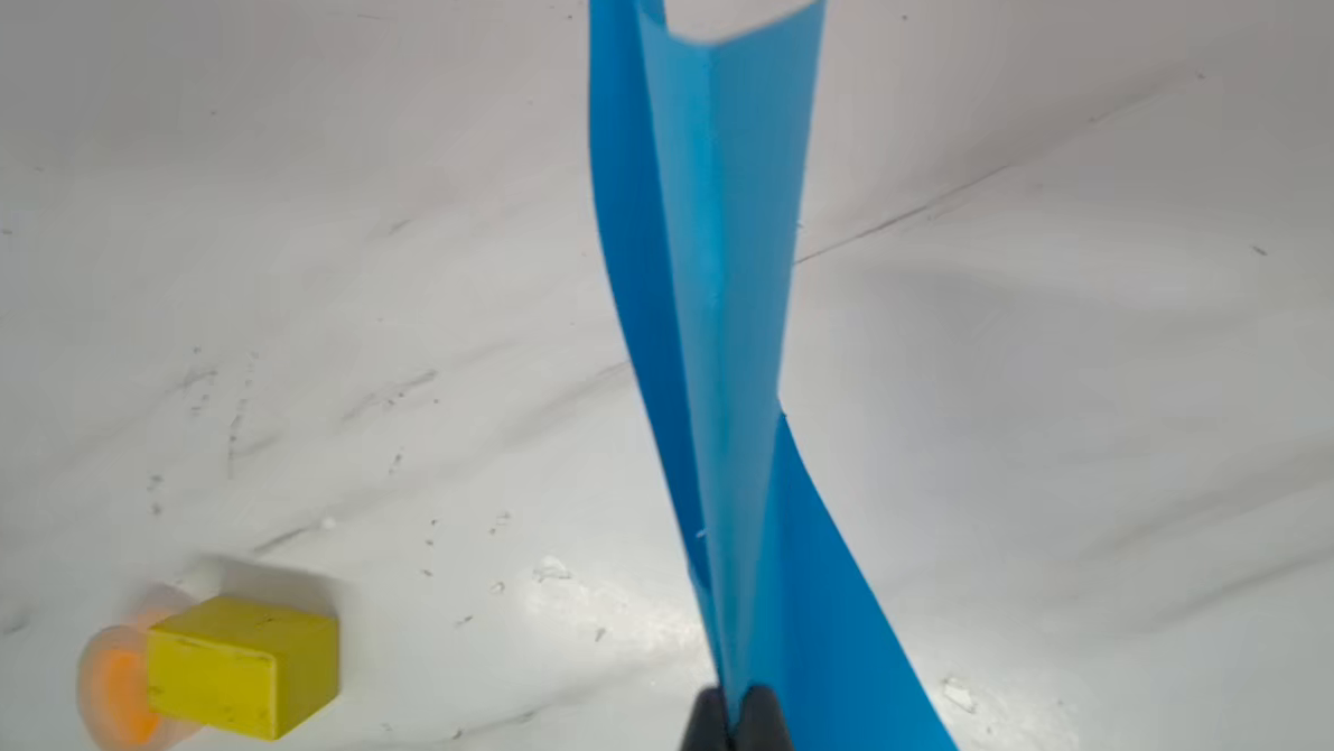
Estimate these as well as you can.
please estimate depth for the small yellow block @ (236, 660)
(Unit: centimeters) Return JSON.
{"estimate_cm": 26.2}
